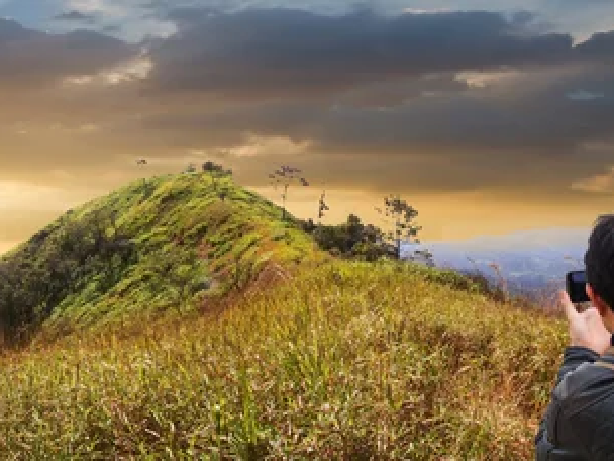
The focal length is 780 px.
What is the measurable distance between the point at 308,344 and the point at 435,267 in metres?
17.8

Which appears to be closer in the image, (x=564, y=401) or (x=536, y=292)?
(x=564, y=401)

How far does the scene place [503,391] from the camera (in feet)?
30.5

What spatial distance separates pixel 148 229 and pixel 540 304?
46.2m

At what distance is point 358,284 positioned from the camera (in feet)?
55.1

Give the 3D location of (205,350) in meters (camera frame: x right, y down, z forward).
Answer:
(-1.12, 1.32, 8.49)

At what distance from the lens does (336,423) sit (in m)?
6.04

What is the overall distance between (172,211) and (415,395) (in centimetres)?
5423

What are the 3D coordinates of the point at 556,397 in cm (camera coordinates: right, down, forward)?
(90, 61, 300)

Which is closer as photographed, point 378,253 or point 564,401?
point 564,401

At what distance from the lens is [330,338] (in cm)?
893

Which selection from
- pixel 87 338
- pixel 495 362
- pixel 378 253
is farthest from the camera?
pixel 378 253

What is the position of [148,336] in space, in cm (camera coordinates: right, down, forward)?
(-234, 157, 1132)

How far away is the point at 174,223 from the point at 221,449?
163 feet

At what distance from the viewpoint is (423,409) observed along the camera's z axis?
681 centimetres

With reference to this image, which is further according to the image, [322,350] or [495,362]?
[495,362]

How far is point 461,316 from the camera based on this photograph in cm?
1216

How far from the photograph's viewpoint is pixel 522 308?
1695 cm

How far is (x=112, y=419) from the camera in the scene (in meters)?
7.03

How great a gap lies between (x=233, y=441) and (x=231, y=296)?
16.5 m

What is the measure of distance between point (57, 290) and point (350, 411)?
2062 inches

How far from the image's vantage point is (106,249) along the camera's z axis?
58.1 meters

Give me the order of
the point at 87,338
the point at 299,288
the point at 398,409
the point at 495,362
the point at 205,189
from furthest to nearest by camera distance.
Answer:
the point at 205,189 → the point at 299,288 → the point at 87,338 → the point at 495,362 → the point at 398,409
